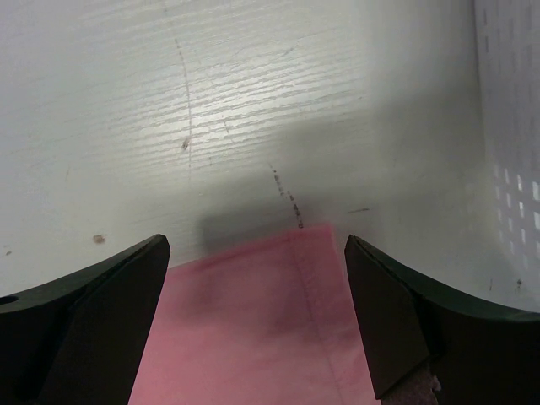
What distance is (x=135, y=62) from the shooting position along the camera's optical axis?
0.162 metres

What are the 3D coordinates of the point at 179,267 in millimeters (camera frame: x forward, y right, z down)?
(185, -51, 33)

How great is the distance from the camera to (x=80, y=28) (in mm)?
159

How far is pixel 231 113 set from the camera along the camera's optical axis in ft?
0.542

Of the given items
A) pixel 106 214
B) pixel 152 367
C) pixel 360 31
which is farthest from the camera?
pixel 152 367

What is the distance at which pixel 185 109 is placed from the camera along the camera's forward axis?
0.544 ft

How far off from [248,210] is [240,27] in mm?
90

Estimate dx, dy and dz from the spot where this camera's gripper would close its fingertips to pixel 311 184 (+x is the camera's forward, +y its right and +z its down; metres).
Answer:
(0.022, 0.028, -0.029)

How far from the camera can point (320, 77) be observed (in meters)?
0.160

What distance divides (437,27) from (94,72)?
16.7cm

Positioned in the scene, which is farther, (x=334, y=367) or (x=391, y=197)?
(x=334, y=367)

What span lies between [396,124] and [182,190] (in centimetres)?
11.4

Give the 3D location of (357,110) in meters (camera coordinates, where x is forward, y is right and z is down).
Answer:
(0.162, 0.043, -0.048)

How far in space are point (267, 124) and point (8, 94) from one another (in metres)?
0.134

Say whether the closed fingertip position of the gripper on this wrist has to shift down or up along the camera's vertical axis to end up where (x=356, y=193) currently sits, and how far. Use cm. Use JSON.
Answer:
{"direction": "up", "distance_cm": 2.4}

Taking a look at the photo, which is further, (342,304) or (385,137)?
(342,304)

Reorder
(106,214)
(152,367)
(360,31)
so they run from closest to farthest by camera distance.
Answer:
(360,31) → (106,214) → (152,367)

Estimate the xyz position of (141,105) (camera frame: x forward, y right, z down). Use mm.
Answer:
(166, -65, -52)

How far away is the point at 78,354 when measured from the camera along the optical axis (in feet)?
0.265

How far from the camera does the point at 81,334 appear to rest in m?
0.082

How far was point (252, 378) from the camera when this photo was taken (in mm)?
199

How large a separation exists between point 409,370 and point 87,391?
8.4cm

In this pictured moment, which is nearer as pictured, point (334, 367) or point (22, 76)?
point (22, 76)

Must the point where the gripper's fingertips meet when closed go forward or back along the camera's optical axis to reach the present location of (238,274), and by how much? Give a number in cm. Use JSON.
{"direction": "forward", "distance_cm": 3.5}

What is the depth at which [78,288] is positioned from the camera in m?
0.084

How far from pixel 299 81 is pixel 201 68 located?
0.049m

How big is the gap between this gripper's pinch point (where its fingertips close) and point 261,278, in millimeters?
42
